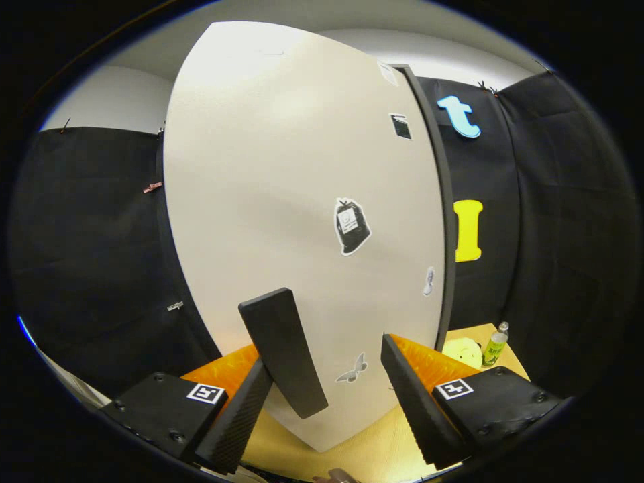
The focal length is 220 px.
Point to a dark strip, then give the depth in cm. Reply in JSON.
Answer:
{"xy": [449, 221], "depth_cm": 31.2}

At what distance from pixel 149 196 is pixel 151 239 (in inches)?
10.03

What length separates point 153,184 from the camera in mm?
867

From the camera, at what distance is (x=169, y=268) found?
2.954ft

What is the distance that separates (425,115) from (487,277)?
0.940m

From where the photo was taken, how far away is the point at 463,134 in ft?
2.320

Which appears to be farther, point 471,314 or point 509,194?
point 471,314

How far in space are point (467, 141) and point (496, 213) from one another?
1.283 ft

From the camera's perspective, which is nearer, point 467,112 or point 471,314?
point 467,112

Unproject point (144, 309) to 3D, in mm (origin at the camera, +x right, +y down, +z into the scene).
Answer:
(-821, 344, 716)

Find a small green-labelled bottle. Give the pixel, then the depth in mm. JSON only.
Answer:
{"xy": [496, 345], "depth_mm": 427}

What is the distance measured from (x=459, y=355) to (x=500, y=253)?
0.673 meters

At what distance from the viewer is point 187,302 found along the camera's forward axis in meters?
0.955

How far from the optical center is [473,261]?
2.728ft

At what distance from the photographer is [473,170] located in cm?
74.1

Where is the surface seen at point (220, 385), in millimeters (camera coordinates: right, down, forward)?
(-51, 80, 77)

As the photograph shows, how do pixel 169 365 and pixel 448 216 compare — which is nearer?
pixel 448 216

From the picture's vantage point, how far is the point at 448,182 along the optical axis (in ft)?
0.993

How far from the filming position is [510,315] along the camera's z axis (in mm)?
786
